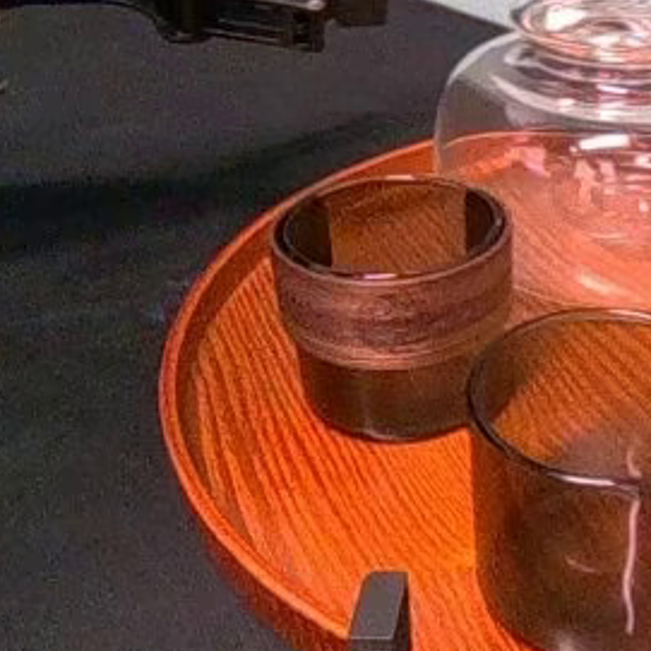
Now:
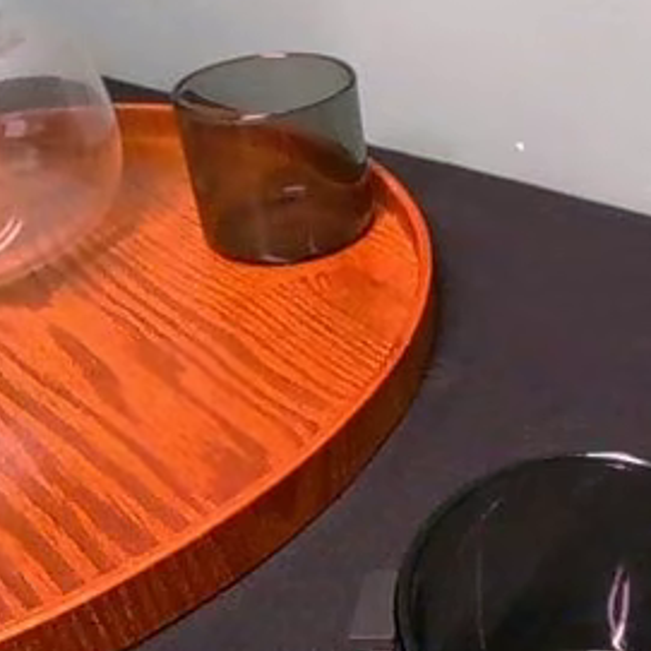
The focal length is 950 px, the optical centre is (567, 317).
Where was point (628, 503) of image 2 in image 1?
out of view
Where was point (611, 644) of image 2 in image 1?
out of view
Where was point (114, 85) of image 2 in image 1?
out of view
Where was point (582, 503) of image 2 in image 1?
out of view
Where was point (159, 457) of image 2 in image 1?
out of view
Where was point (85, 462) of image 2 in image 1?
out of view
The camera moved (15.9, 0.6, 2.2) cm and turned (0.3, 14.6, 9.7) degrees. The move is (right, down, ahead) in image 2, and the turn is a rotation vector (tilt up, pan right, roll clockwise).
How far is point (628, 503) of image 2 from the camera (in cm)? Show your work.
In image 1: out of view, so can't triangulate
Estimated depth ≈ 18.6 cm
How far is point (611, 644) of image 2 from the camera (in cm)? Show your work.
In image 1: out of view, so can't triangulate
Estimated depth ≈ 19.6 cm
